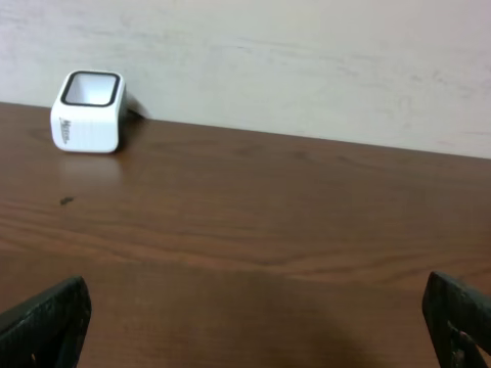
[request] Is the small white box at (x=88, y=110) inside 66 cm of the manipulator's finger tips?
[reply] yep
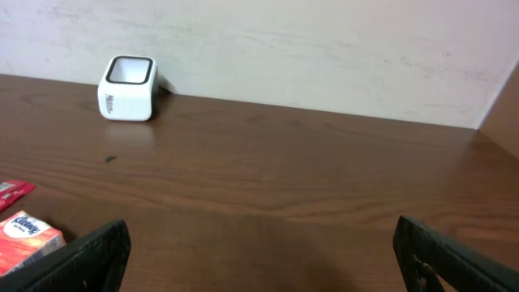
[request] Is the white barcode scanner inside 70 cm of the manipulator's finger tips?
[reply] yep
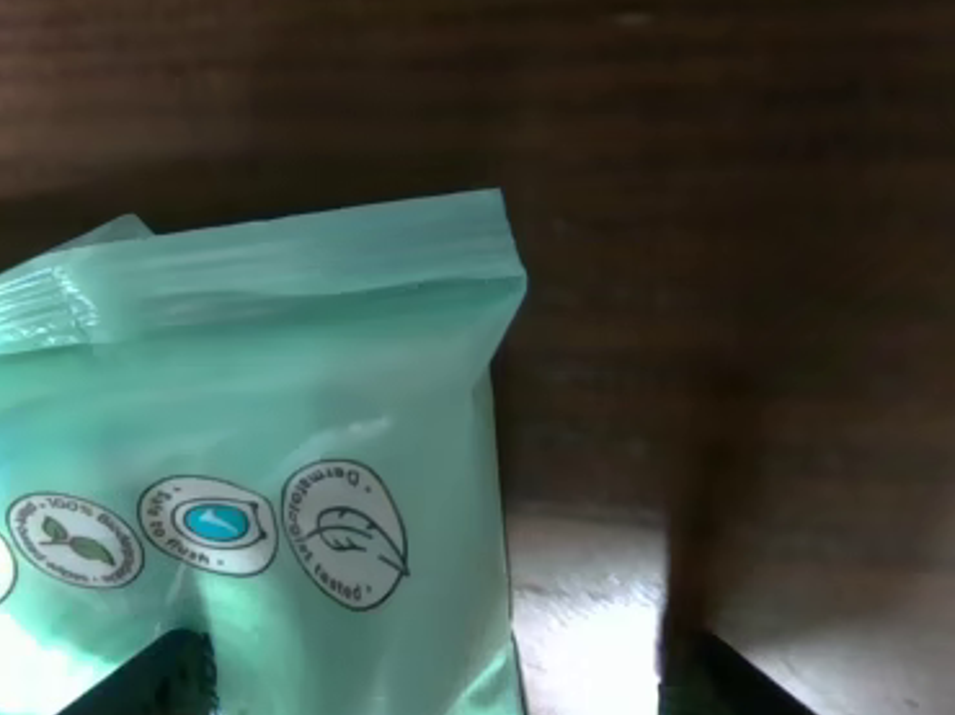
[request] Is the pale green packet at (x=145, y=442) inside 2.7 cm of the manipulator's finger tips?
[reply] nope
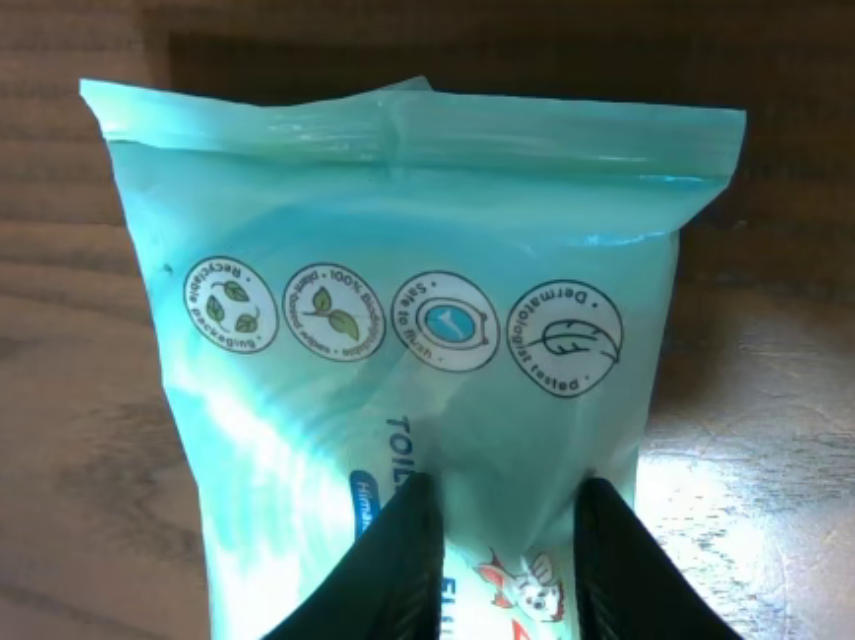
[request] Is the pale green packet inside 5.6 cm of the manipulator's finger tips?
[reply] yep
